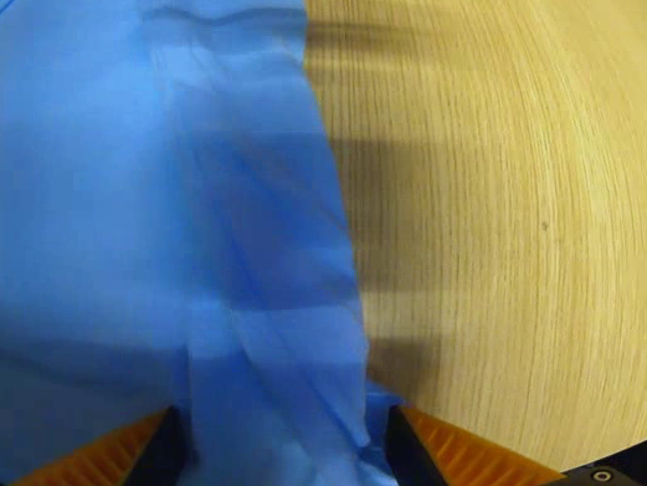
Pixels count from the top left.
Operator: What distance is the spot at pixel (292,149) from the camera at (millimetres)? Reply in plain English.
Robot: The camera sees the spot at pixel (292,149) at a depth of 140 millimetres.
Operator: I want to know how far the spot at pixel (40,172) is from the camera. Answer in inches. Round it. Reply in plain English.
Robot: Relative to the camera, the spot at pixel (40,172) sits at a depth of 5 inches.
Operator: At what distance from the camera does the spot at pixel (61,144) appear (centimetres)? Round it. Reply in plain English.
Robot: The camera sees the spot at pixel (61,144) at a depth of 13 centimetres.
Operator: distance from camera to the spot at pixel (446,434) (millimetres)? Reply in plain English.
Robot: The spot at pixel (446,434) is at a depth of 114 millimetres.
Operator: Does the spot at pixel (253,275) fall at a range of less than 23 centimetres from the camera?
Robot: yep
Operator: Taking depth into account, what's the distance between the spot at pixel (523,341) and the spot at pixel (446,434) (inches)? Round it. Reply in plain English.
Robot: A straight line from the spot at pixel (523,341) to the spot at pixel (446,434) would be 2 inches long.
